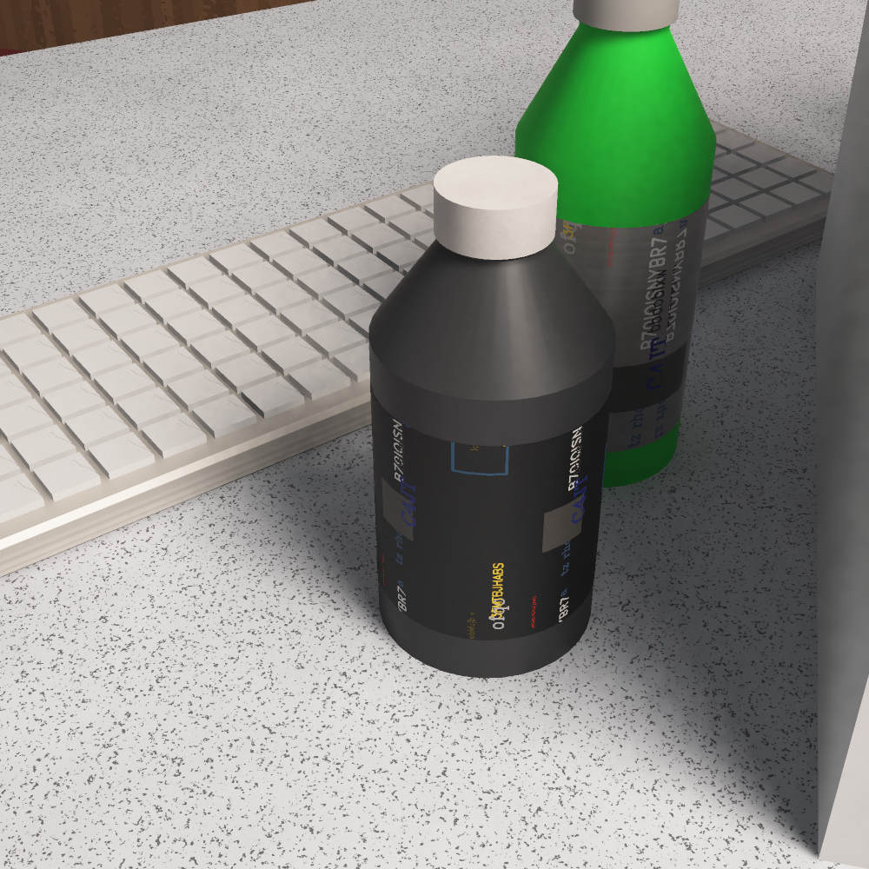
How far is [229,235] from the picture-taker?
0.588 meters

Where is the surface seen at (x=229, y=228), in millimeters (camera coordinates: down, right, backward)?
(-93, -92, -594)

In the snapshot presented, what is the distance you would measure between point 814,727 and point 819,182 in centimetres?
31.0

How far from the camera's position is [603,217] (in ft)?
1.257

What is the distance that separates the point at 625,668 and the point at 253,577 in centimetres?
11.7

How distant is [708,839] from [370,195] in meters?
0.374

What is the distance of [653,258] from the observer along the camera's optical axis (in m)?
0.392

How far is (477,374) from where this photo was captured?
316 mm

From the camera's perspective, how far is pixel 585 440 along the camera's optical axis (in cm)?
33.6

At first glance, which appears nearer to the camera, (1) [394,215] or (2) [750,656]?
(2) [750,656]

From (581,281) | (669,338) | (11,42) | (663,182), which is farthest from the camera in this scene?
(11,42)

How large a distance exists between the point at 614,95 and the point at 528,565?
0.135 meters

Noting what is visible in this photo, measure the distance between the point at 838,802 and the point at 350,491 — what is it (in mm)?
192

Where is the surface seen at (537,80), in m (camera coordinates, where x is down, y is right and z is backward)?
(-0.198, 0.058, -0.736)

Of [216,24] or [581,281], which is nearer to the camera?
[581,281]

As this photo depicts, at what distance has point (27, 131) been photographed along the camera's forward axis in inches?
26.85

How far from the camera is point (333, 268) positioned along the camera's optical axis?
1.735 ft

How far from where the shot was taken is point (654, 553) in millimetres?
415

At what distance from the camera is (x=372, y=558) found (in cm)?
41.4

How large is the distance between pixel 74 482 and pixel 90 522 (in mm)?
14

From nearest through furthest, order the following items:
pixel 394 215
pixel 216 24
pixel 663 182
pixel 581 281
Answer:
pixel 581 281, pixel 663 182, pixel 394 215, pixel 216 24

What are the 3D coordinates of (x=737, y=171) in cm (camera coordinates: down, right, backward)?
(-12.0, 13.8, -60.1)
